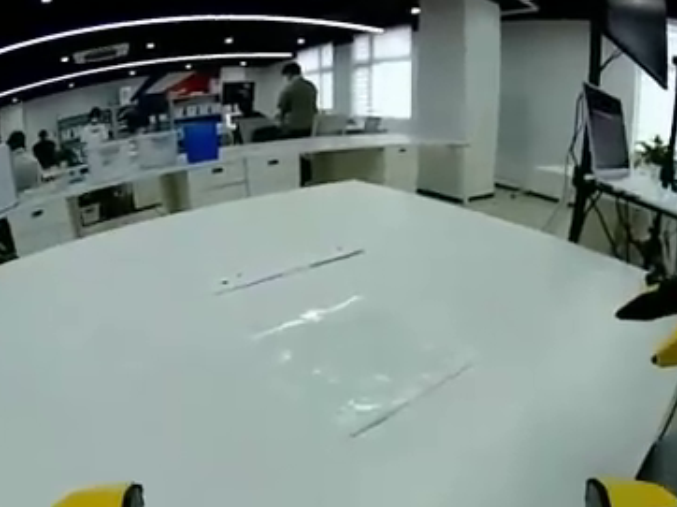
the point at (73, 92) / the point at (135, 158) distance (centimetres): 461.0
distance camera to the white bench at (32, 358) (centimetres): 42.0
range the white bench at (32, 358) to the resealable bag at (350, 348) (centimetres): 45.0
